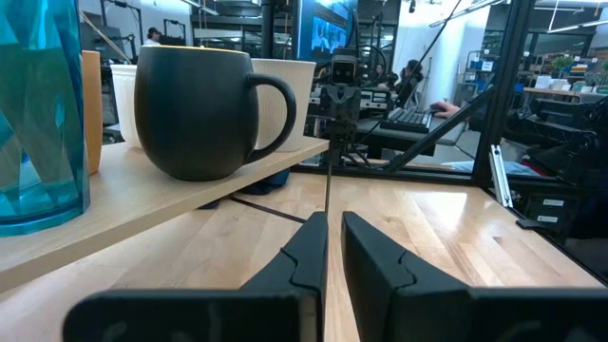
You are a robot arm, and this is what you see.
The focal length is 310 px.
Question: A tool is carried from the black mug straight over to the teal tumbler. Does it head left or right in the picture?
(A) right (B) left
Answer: B

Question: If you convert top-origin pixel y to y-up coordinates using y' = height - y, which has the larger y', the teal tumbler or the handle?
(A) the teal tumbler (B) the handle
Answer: B

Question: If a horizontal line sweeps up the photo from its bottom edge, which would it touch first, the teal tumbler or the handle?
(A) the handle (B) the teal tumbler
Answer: B

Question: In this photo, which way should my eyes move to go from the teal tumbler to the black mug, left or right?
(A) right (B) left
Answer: A

